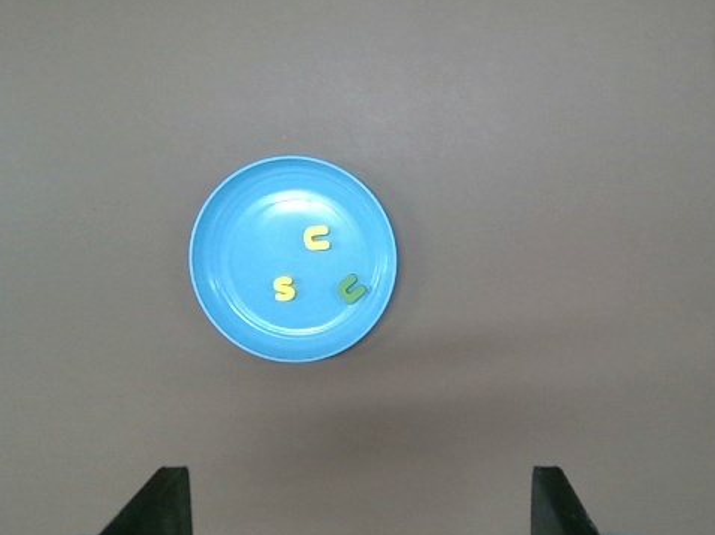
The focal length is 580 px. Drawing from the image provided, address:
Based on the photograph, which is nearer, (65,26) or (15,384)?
(65,26)

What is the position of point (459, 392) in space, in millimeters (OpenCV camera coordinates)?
(104, 126, 582)

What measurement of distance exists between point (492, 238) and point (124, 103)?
38.3cm

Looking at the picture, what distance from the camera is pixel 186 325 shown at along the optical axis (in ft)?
1.95

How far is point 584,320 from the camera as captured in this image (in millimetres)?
567

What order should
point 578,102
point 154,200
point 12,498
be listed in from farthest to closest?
point 12,498
point 154,200
point 578,102

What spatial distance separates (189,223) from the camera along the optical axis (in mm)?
584

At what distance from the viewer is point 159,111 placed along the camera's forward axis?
57.5 cm

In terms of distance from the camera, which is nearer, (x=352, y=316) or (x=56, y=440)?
(x=352, y=316)

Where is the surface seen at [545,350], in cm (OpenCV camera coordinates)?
(18.9, 8.4, 57.3)

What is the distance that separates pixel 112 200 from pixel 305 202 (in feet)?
0.63

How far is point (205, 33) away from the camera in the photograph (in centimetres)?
56.5

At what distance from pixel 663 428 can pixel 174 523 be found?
568 millimetres

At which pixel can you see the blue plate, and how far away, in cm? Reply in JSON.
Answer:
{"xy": [253, 232], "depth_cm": 57.6}

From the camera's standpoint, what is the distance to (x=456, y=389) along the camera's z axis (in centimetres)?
58.2

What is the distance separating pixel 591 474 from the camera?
58.2 cm

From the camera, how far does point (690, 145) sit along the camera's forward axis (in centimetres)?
54.4

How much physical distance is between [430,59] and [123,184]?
324 mm
